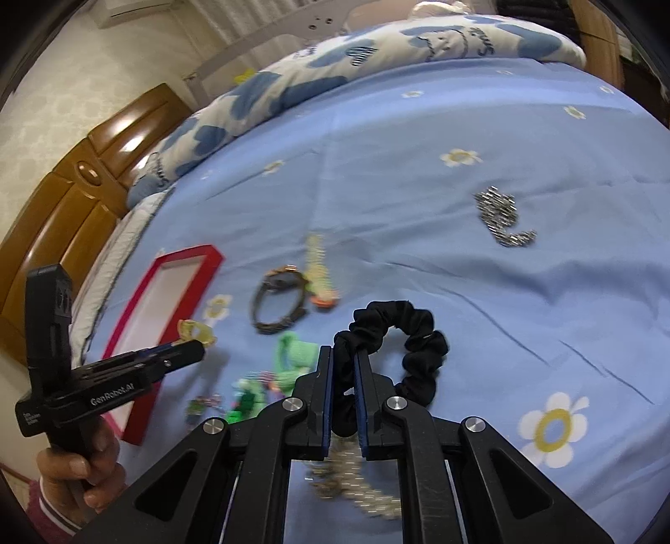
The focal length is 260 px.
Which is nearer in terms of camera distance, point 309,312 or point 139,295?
point 309,312

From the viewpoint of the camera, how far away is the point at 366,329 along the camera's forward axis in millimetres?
132

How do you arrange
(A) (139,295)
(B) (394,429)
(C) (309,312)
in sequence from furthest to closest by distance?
(A) (139,295), (C) (309,312), (B) (394,429)

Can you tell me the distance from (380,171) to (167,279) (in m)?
0.390

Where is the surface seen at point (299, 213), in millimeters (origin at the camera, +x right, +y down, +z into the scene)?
(-52, -92, 311)

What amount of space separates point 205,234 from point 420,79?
636 millimetres

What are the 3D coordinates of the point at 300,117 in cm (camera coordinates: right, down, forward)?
(-11.1, -46.3, 58.9)

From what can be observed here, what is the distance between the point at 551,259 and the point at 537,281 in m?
0.027

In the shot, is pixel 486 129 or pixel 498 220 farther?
pixel 486 129

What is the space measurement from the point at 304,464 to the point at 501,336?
153 mm

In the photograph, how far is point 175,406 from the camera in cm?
21.1

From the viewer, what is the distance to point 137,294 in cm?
36.9

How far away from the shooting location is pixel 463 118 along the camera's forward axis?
30.8 centimetres

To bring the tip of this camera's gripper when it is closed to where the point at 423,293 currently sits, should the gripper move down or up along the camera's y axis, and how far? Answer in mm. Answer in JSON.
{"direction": "up", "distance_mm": 32}

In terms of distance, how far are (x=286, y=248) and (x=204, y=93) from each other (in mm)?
1815

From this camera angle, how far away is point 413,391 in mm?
111

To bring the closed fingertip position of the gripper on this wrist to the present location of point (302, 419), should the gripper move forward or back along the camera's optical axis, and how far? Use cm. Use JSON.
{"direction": "back", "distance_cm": 6.0}

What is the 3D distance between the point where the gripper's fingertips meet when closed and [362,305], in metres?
0.076

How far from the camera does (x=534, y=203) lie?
0.185 m

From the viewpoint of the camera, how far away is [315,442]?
6.1cm

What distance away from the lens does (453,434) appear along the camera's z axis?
0.201 ft

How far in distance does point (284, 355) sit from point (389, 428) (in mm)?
139

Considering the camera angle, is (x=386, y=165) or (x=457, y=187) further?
(x=386, y=165)

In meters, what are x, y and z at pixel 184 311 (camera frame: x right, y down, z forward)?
(-0.193, 0.029, 0.275)

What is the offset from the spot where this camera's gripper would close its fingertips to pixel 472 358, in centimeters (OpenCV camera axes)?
(8.0, 0.8, 1.2)

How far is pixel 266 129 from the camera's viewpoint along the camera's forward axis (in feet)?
2.152

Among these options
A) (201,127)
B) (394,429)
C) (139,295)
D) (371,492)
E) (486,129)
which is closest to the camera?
(394,429)
